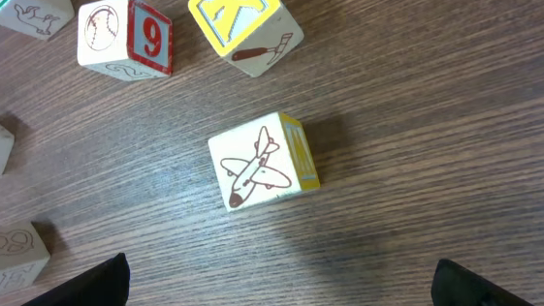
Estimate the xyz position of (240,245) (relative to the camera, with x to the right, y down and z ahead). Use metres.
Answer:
(-0.015, 0.044, 0.148)

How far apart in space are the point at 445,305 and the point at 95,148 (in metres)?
0.188

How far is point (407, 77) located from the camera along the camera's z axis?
0.124m

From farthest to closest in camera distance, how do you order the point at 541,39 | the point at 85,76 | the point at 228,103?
the point at 85,76 → the point at 228,103 → the point at 541,39

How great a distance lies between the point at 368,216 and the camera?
0.127 m

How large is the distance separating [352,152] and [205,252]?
0.284 feet

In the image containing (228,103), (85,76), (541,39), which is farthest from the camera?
(85,76)

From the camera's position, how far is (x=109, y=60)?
144mm

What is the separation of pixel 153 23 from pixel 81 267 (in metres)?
0.145

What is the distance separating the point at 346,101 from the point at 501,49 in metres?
0.059

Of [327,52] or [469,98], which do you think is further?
[327,52]

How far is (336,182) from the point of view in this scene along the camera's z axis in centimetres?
13.3

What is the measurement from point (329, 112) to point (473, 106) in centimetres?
5.5

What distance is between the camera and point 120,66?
152 millimetres

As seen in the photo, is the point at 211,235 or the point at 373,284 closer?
the point at 373,284

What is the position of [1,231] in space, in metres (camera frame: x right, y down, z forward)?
(-0.159, 0.047, 0.187)

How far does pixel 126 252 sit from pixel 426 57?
176mm

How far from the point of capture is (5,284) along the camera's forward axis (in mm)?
183

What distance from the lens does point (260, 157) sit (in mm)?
113

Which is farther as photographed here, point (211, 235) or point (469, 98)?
point (211, 235)

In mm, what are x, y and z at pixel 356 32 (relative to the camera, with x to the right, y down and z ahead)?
(36, -51, 132)

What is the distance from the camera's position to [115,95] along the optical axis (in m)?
0.181

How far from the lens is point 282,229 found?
141 mm
